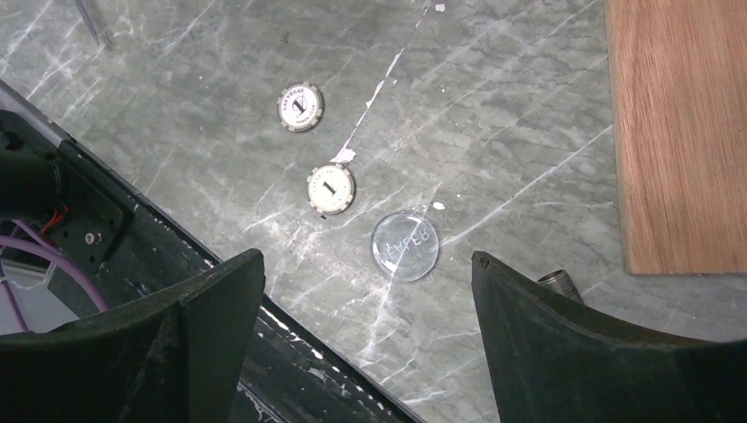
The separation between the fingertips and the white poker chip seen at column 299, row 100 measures 19.2 cm.
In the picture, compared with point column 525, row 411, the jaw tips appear higher.
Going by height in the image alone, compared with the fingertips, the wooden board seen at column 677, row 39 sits higher.
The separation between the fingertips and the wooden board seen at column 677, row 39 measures 22.7 cm.
